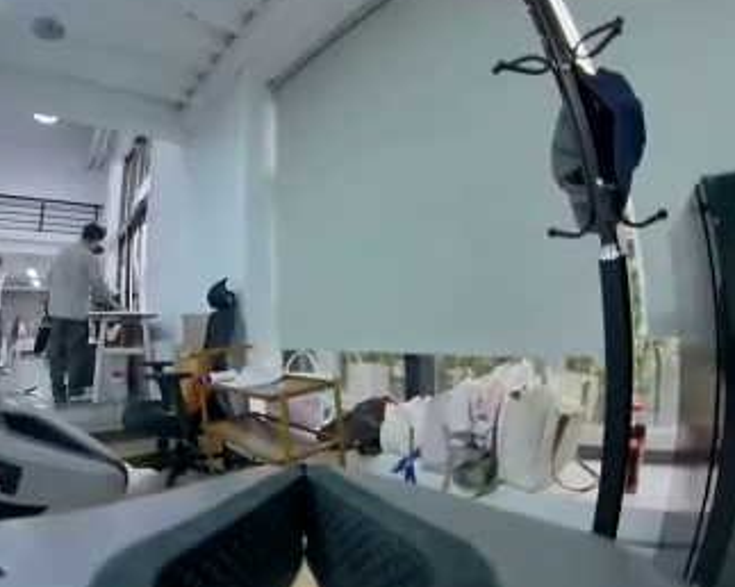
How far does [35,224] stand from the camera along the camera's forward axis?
486.0 cm

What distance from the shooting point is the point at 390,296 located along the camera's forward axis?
1511mm

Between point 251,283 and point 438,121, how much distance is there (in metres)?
1.328

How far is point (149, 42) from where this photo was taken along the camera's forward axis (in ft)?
6.027

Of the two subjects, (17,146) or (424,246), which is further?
(17,146)

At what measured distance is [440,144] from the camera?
4.498 ft

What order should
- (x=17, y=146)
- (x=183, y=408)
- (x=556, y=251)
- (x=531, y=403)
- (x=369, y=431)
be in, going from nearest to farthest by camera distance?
(x=531, y=403)
(x=556, y=251)
(x=369, y=431)
(x=183, y=408)
(x=17, y=146)

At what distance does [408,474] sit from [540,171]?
3.743 ft

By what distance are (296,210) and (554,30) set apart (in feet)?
5.270

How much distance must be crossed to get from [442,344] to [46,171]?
795.9 cm

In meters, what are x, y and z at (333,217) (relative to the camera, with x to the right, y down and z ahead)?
(-0.173, -0.398, 1.758)

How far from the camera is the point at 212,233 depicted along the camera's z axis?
225.4 centimetres

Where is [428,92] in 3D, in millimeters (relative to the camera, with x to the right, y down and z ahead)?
(290, -883, 1402)

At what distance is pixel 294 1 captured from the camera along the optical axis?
5.203 ft

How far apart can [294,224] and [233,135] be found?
868 millimetres

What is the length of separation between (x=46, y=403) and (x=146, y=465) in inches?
50.00

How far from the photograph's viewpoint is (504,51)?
117.7 cm

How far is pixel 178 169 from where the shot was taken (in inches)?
111.63

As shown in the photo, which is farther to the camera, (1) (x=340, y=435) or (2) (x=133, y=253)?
(2) (x=133, y=253)

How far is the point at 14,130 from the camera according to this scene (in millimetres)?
3984

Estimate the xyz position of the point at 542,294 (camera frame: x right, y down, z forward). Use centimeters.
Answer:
(58.3, 0.3, 110.7)

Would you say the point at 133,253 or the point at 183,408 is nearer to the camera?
the point at 183,408

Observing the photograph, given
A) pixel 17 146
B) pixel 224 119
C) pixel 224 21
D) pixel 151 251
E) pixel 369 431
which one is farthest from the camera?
pixel 17 146
